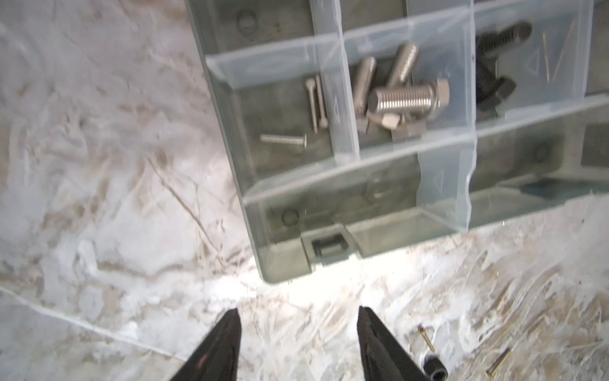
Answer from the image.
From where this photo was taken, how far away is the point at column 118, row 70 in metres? Approximately 0.155 metres
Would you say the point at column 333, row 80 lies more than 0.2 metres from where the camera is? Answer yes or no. No
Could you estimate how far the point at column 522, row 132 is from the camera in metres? Approximately 0.194 metres
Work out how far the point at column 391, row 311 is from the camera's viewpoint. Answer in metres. Approximately 0.223 metres
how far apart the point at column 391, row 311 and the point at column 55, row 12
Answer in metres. Approximately 0.352 metres
